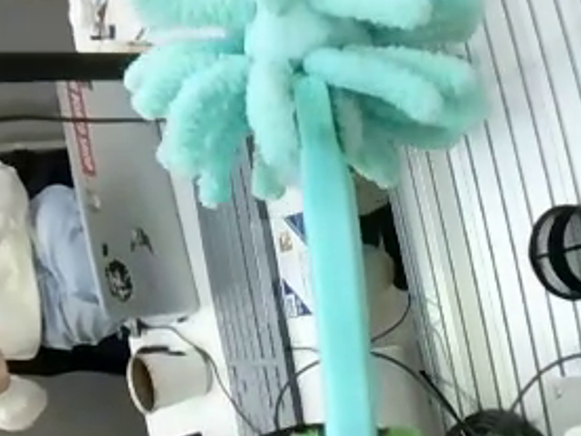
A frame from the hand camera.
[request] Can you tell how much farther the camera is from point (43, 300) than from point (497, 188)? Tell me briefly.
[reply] The difference in camera distance, point (43, 300) minus point (497, 188), is 91.9 cm.
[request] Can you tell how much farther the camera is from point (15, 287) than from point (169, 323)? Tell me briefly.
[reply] The difference in camera distance, point (15, 287) minus point (169, 323), is 49.3 cm.
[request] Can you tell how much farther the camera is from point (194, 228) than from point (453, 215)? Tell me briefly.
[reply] The difference in camera distance, point (194, 228) minus point (453, 215), is 33.9 cm.
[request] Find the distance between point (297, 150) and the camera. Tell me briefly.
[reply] From the lens, point (297, 150) is about 14.4 cm away.
